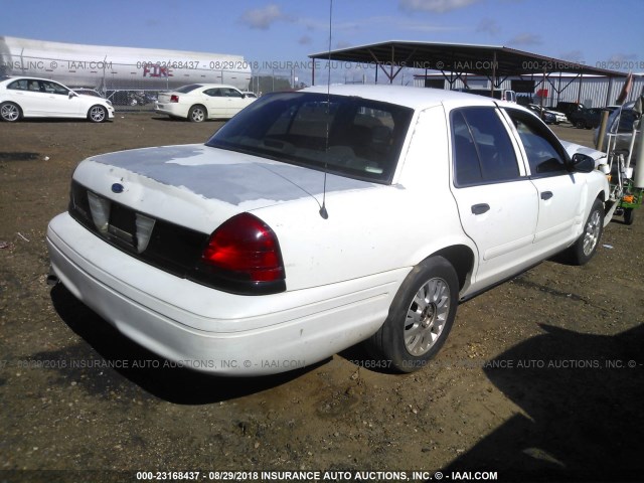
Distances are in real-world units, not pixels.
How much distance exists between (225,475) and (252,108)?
2652 mm

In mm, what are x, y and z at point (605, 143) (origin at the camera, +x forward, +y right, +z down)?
(11977, 6096, -2111)

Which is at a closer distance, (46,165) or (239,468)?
(239,468)

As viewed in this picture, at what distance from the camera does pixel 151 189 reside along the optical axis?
9.05 ft

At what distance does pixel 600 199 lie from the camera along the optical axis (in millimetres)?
5676

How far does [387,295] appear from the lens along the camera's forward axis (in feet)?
9.79

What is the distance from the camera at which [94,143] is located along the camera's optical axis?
12367mm

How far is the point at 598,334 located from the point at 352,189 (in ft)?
8.08

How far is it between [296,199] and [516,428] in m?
1.69

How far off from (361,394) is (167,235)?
1420 mm

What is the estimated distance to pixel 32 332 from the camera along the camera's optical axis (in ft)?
11.8

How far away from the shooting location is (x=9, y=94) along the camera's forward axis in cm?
1631

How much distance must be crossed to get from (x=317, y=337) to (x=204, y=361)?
0.54 m

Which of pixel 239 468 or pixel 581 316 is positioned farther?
pixel 581 316

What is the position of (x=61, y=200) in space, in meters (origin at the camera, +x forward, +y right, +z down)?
(6.86, -3.21, -0.50)

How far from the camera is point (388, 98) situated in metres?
3.61

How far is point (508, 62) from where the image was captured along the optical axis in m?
22.6

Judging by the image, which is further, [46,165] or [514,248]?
[46,165]

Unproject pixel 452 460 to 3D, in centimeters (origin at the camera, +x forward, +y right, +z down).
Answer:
(268, 63, 106)

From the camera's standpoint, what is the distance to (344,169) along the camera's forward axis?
10.7 feet

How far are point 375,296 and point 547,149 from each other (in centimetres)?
258

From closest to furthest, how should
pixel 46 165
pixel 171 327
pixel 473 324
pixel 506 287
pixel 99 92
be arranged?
1. pixel 171 327
2. pixel 473 324
3. pixel 506 287
4. pixel 46 165
5. pixel 99 92

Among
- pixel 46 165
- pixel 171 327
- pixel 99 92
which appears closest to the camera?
pixel 171 327
